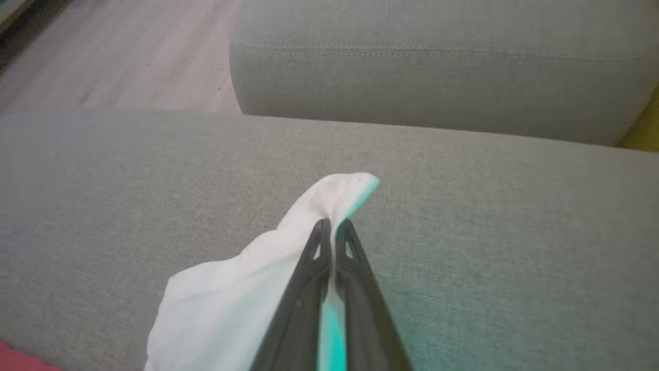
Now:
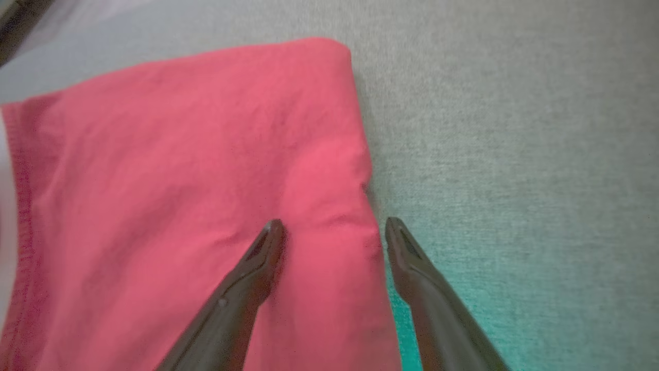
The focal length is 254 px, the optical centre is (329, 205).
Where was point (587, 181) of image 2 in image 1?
out of view
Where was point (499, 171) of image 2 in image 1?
out of view
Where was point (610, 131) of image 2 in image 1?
out of view
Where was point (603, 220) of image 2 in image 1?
out of view
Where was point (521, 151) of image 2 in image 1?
out of view
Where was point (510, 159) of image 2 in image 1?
out of view
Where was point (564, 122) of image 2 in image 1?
out of view
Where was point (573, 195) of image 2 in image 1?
out of view
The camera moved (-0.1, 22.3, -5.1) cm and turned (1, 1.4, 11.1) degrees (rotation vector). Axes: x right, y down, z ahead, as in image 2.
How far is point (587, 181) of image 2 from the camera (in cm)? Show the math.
Same point in image 1: out of view, so can't triangulate
Estimated depth ~ 10.3 cm
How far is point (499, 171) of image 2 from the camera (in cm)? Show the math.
Same point in image 1: out of view, so can't triangulate
Estimated depth ~ 11.3 cm
